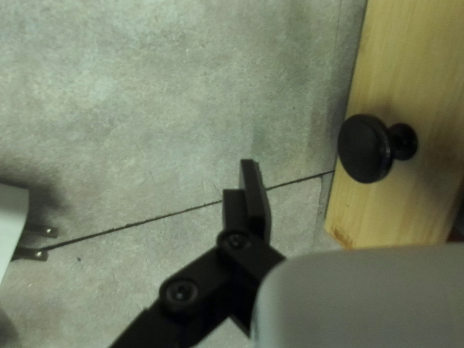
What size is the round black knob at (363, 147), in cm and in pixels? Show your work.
True span ≈ 3.3 cm
Endpoints: (337, 141), (408, 159)
Span in pixels = √((408 - 337)² + (159 - 141)²) = 73 px
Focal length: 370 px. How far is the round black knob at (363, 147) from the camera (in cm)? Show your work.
Distance = focal length · true span / span in pixels = 370 · 3.3 / 73 = 16.7 cm
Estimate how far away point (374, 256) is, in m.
0.080
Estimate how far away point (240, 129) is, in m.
0.187
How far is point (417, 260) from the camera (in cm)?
7.8
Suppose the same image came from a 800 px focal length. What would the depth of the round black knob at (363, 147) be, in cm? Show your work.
Distance = focal length · true span / span in pixels = 800 · 3.3 / 73 = 36.2 cm
